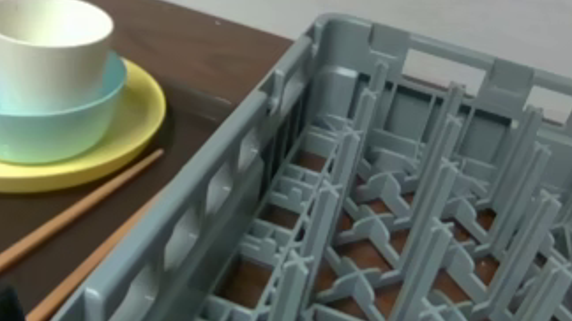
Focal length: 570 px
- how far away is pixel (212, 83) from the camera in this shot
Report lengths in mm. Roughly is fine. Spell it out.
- five hundred fourteen millimetres
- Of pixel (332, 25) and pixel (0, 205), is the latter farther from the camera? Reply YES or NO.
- NO
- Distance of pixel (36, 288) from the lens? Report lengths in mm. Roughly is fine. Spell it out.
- two hundred ninety-six millimetres
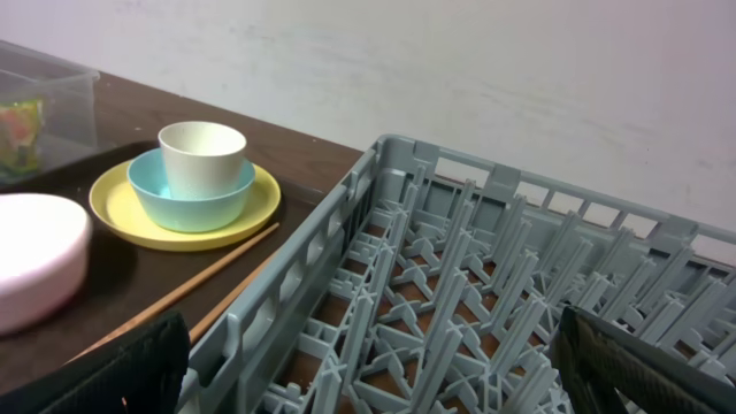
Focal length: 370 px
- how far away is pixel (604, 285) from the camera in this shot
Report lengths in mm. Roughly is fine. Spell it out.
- two hundred ninety-seven millimetres
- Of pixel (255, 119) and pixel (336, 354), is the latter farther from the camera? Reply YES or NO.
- NO
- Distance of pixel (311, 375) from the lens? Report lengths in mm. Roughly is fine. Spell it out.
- two hundred sixty-six millimetres
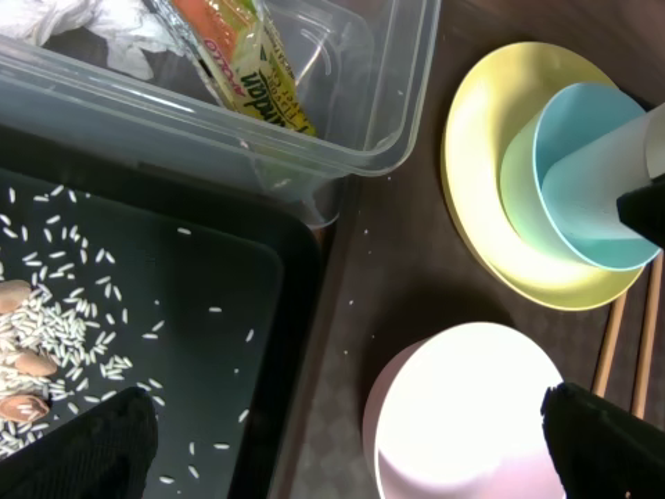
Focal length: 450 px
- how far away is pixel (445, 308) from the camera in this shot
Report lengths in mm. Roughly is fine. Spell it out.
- two hundred seventy-seven millimetres
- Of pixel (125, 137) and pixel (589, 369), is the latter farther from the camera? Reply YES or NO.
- YES
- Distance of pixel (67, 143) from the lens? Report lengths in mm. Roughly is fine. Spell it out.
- two hundred seven millimetres
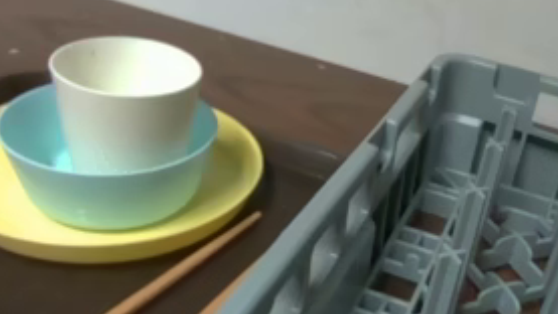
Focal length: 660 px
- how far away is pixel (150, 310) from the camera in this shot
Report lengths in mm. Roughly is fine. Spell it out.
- three hundred forty-one millimetres
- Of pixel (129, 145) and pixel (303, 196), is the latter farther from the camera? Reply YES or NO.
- YES
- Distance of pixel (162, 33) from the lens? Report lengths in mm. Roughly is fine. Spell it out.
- six hundred eighty-one millimetres
